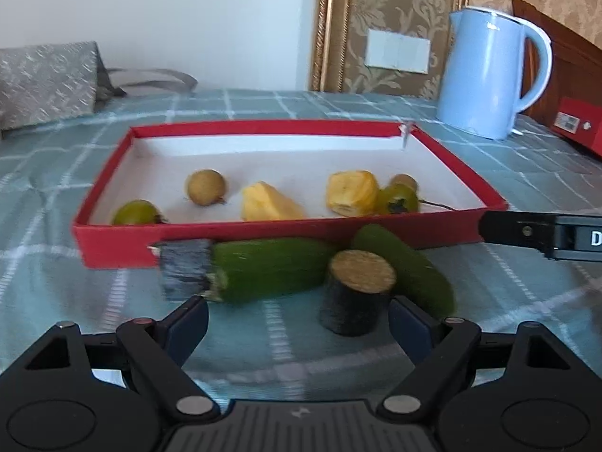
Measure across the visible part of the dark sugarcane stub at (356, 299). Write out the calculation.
Real span ≈ 4.5 cm
Endpoints: (349, 335), (367, 252)
Span in pixels = sqrt((367 - 349)^2 + (335 - 252)^2) = 85 px
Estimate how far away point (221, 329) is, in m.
0.174
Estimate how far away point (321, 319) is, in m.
0.184
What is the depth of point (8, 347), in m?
0.132
